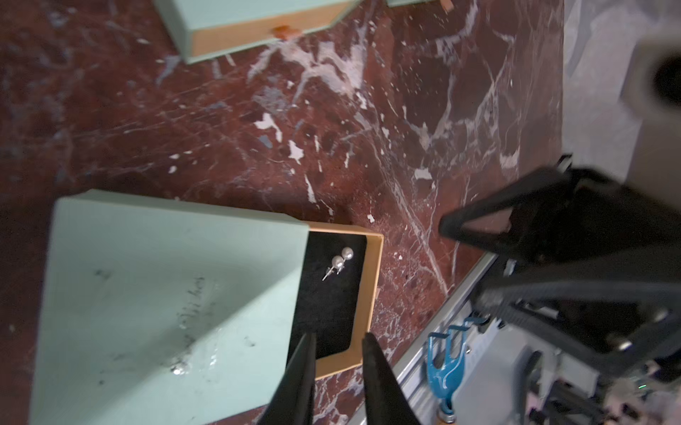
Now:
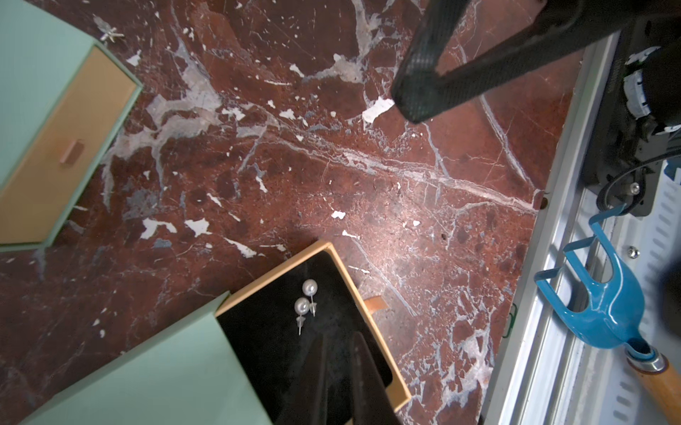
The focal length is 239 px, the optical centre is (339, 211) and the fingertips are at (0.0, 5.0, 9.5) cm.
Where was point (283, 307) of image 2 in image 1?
[324, 253]
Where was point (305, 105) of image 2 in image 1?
[396, 135]
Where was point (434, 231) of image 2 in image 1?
[404, 270]
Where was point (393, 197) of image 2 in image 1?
[400, 232]
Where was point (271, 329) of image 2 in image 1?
[311, 263]
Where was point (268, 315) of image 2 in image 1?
[316, 252]
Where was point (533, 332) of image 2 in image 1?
[409, 368]
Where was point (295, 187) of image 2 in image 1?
[362, 180]
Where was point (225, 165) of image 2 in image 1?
[337, 128]
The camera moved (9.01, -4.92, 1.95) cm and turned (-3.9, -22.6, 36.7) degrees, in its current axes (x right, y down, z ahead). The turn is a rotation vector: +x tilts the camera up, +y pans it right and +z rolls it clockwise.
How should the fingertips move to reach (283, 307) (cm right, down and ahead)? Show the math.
In image 1: (324, 253)
Lens distortion: small
With the camera's turn undone = (324, 253) rotated by (3.9, 22.6, -36.7) degrees = (440, 210)
Disparity in x = 440 - 283 = 157 px
Pixels from centre = 440 - 339 = 101 px
Depth = (focal length · move right - pixels from centre · move ahead) / disparity = (239 · 9.01 - 101 · 1.95) / 157 = (2153.39 - 196.95) / 157 = 1956.44 / 157 = 12.5 cm
Right of the camera ≈ -2.9 cm
Down from the camera ≈ 4.7 cm
Offset = (right, down, depth) - fingertips = (-2.9, 4.7, 12.5) - (0.0, 5.0, 9.5) = (-2.9, -0.3, 3.0) cm
Would closing now pinch that exact spot? no
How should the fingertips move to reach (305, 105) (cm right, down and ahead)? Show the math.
In image 1: (396, 135)
Lens distortion: small
With the camera's turn undone = (396, 135) rotated by (3.9, 22.6, -36.7) degrees = (429, 50)
Disparity in x = 429 - 305 = 124 px
Pixels from centre = 429 - 339 = 90 px
Depth = (focal length · move right - pixels from centre · move ahead) / disparity = (239 · 9.01 - 90 · 1.95) / 124 = (2153.39 - 175.5) / 124 = 1977.89 / 124 = 16.0 cm
Right of the camera ≈ -2.3 cm
Down from the camera ≈ -6.6 cm
Offset = (right, down, depth) - fingertips = (-2.3, -6.6, 16.0) - (0.0, 5.0, 9.5) = (-2.3, -11.6, 6.5) cm
Would closing now pinch that exact spot? no
